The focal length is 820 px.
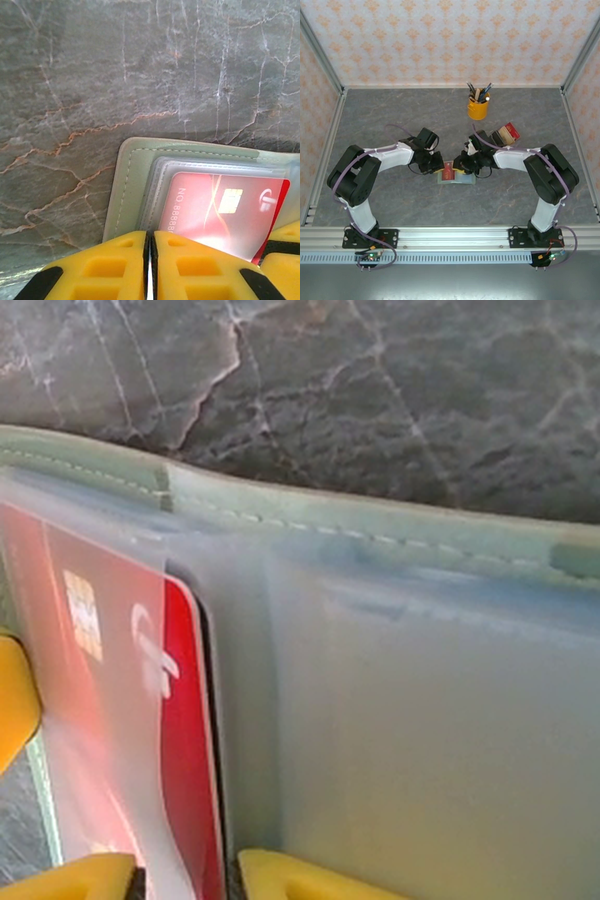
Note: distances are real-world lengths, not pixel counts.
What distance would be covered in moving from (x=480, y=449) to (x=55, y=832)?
0.364 feet

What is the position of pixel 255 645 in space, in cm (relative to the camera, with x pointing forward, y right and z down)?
(8.8, -0.5, 0.5)

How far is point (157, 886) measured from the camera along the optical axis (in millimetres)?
113

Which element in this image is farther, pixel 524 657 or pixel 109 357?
pixel 109 357

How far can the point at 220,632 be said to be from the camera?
0.295 ft

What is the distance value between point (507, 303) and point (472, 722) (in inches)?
1.40

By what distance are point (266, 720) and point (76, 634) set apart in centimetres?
3.6

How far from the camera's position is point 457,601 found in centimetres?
7.2

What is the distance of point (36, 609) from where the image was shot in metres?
0.122

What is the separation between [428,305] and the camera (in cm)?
7.4

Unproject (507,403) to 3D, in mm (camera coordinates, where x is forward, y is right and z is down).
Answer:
(73, 18, -17)

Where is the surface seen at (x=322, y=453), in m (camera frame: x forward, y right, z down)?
(0.087, 0.002, -0.016)

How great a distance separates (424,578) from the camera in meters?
0.076

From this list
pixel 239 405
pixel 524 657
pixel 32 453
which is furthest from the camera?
pixel 32 453

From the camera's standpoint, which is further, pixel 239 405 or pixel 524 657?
pixel 239 405

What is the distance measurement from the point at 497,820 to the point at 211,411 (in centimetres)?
5.3

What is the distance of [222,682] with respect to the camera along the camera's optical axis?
0.092 m

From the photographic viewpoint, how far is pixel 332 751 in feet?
0.281

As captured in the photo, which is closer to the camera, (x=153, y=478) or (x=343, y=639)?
(x=343, y=639)

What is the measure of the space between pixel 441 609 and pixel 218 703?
1.24 inches

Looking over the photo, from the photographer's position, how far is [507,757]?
0.239 ft

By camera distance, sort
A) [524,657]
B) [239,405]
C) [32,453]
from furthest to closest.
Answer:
1. [32,453]
2. [239,405]
3. [524,657]
